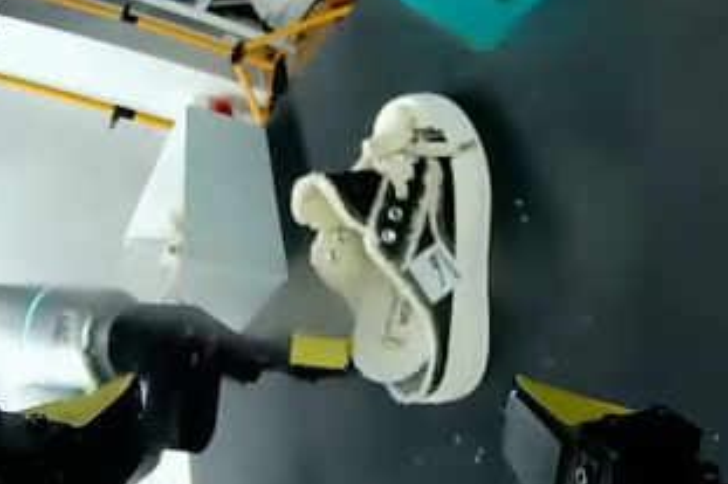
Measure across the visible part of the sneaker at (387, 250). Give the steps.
True span ~ 13.6 cm
Edges: (312, 250), (488, 250)
Span in pixels = 488 - 312 = 176 px
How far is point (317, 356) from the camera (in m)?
0.333
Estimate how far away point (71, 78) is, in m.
2.217
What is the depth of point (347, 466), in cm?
44.7
